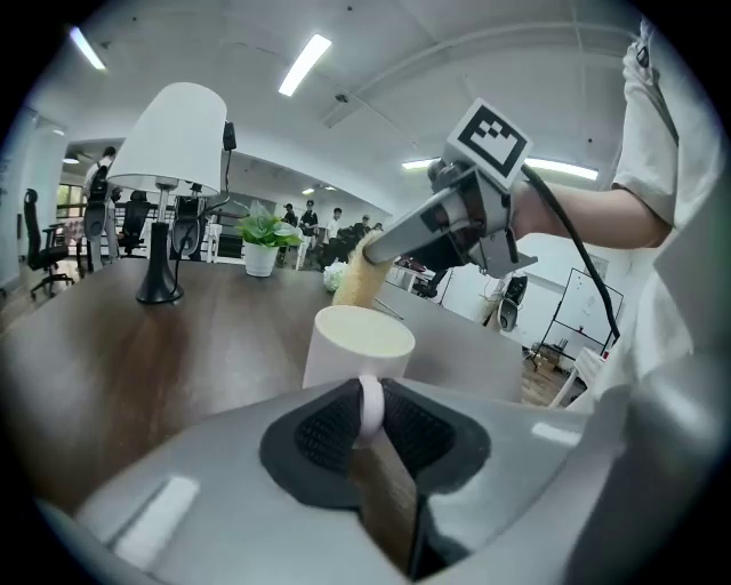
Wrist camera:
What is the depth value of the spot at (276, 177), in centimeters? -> 358.4 centimeters
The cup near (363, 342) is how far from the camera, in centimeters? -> 11.5 centimeters
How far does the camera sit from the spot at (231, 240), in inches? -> 118.5 inches
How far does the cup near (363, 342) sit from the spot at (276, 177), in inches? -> 201.5 inches
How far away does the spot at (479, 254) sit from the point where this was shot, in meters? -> 0.154 meters
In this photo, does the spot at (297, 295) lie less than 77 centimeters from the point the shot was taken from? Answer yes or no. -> yes
